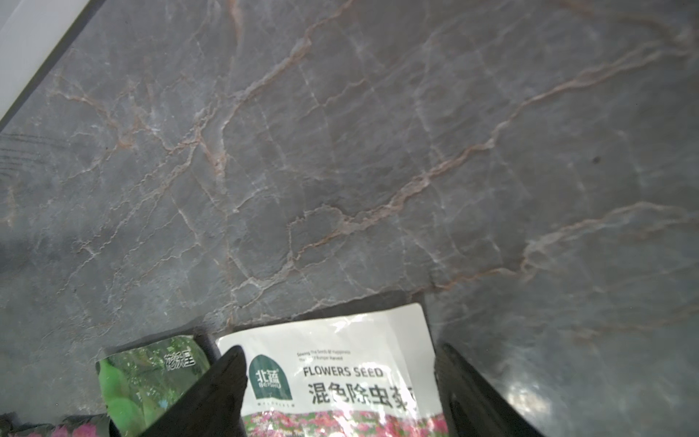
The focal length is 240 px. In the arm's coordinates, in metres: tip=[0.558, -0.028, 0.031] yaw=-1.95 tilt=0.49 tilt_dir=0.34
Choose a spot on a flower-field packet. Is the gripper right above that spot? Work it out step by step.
Flower-field packet: at (340, 375)
Where the gripper would land: (354, 336)
Error right in the image ~ -0.007 m
Error up in the image ~ -0.020 m
Image right, in the arm's axes = (cos(yaw), sin(yaw)) = (cos(-1.95), sin(-1.95)) = (-0.370, -0.929)
Image up, in the arm's axes = (-sin(yaw), cos(yaw)) = (0.929, -0.370)
Move = error right * image right + error up * image up = -0.007 * (-0.370, -0.929) + (-0.020) * (0.929, -0.370) = (-0.016, 0.014) m
New position = tip + move = (0.558, -0.028) + (-0.016, 0.014) = (0.542, -0.014) m
Distance to move = sqrt((-0.016)**2 + 0.014**2) = 0.021 m
Lined up (within 0.02 m)? 0.021 >= 0.02, so no
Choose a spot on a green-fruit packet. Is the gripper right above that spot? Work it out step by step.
Green-fruit packet: at (146, 375)
Where the gripper would land: (354, 336)
Error right in the image ~ -0.148 m
Error up in the image ~ -0.058 m
Image right, in the arm's axes = (cos(yaw), sin(yaw)) = (cos(-1.95), sin(-1.95)) = (-0.370, -0.929)
Image up, in the arm's axes = (-sin(yaw), cos(yaw)) = (0.929, -0.370)
Move = error right * image right + error up * image up = -0.148 * (-0.370, -0.929) + (-0.058) * (0.929, -0.370) = (0.001, 0.159) m
New position = tip + move = (0.558, -0.028) + (0.001, 0.159) = (0.559, 0.131) m
Distance to move = sqrt(0.001**2 + 0.159**2) = 0.159 m
Lined up (within 0.02 m)? 0.159 >= 0.02, so no
